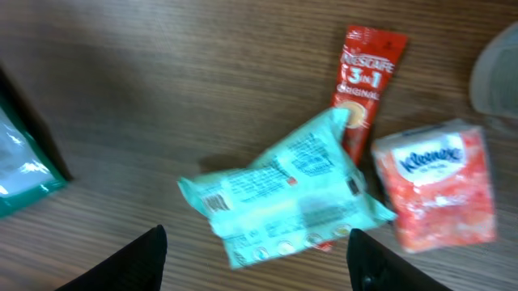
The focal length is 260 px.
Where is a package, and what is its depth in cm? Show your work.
Location: (432, 165)
Edges: (424, 128), (452, 245)
Apparent span = sqrt((452 - 424)^2 + (245 - 128)^2) = 120 px
Physical span: about 7.5 cm
Depth = focal length * physical span / apparent span = 260 * 7.5 / 120 = 16.2 cm
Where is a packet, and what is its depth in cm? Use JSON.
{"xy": [31, 179], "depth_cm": 22.5}
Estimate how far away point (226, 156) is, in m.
0.20
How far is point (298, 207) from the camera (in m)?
0.16
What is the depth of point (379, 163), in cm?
16.0
